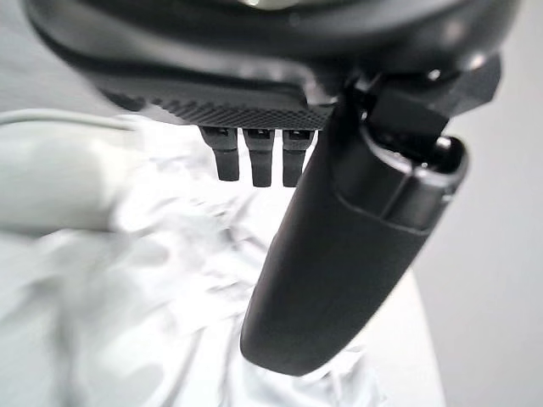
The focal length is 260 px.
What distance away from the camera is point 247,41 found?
0.05m

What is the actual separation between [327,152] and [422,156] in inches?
0.80

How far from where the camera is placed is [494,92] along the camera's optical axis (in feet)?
0.19

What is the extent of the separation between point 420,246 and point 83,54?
0.275ft

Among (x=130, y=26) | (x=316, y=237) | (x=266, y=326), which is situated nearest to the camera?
(x=130, y=26)

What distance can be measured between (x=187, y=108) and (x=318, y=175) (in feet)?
0.12

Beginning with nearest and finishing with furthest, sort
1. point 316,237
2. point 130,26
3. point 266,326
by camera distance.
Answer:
point 130,26 → point 316,237 → point 266,326

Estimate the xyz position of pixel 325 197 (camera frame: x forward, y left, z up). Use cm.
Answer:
(6.4, -1.0, 0.4)

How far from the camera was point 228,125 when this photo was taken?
8.1 centimetres

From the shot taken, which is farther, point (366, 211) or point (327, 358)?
point (327, 358)

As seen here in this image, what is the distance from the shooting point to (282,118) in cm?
7.2

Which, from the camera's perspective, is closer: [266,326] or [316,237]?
[316,237]

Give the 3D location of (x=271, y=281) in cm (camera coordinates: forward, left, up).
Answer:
(8.6, 0.4, -2.3)

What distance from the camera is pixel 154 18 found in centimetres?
4.3

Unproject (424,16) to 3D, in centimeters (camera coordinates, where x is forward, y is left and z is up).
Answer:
(4.2, -2.3, 3.2)

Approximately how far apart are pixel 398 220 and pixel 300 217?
0.96 inches

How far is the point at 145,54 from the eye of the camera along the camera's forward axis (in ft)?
0.16

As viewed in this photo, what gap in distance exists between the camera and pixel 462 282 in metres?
0.56

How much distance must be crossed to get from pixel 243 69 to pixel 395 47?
0.093 ft

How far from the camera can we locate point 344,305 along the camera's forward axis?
7.9 cm

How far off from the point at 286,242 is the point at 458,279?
24.76 inches

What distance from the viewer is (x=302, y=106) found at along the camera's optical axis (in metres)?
0.06
